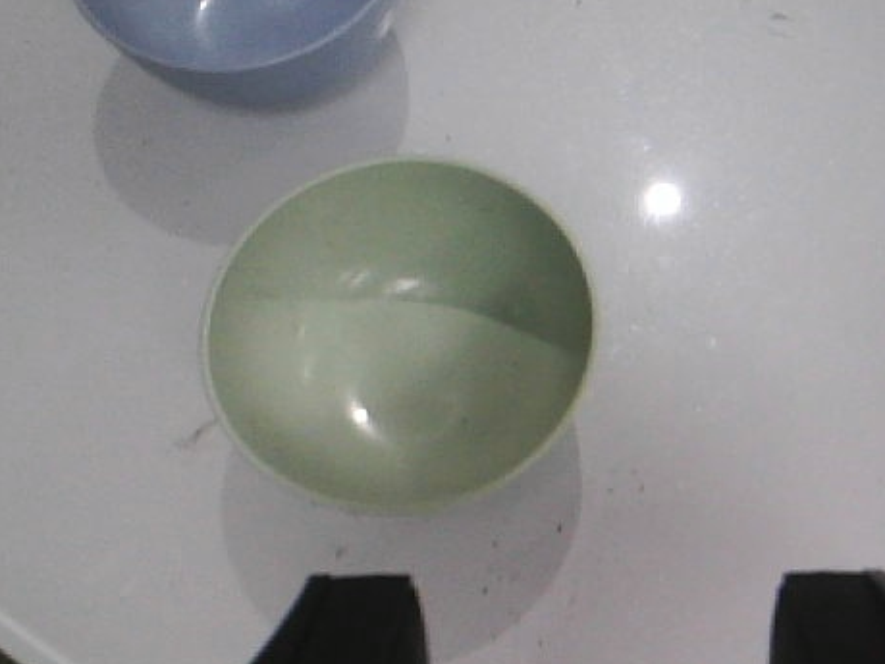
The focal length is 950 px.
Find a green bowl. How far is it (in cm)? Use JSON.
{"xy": [396, 342], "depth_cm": 37.9}
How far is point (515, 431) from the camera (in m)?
0.35
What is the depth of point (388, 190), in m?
0.35
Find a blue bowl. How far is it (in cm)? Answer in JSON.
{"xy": [249, 26], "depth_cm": 43.5}
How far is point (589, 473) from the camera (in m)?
0.36
